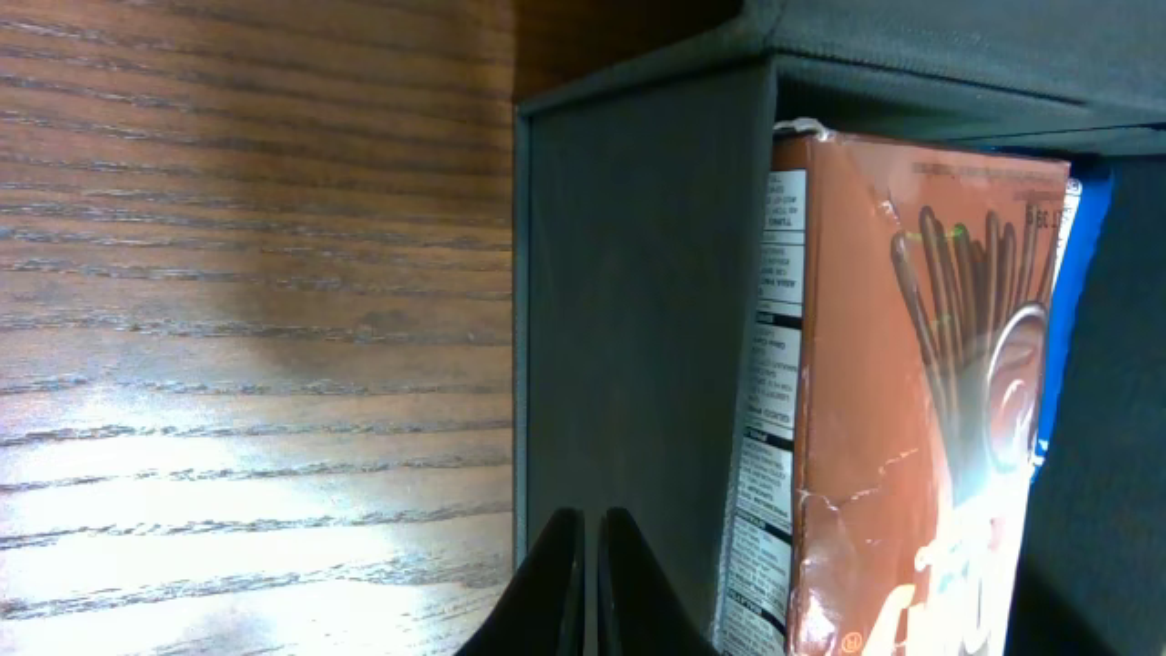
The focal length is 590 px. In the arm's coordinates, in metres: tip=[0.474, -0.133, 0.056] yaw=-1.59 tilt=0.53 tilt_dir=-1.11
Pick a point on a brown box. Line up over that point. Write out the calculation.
Brown box: at (897, 365)
Spot straight below the gripper: (467, 410)
Error right in the picture ≈ 0.036 m
Error up in the picture ≈ 0.031 m
Picture right, in the arm's axes = (cos(yaw), sin(yaw)) = (cos(-1.59), sin(-1.59)) = (-0.019, -1.000)
Picture up, in the arm's axes = (-sin(yaw), cos(yaw)) = (1.000, -0.019)
Move = error right × picture right + error up × picture up = 0.036 × (-0.019, -1.000) + 0.031 × (1.000, -0.019) = (0.030, -0.037) m
Target = tip + move = (0.474, -0.133) + (0.030, -0.037) = (0.504, -0.170) m
Length of the move = √(0.030² + (-0.037)²) = 0.048 m
Lined up already (within 0.02 m)? 0.048 ≥ 0.02, so no
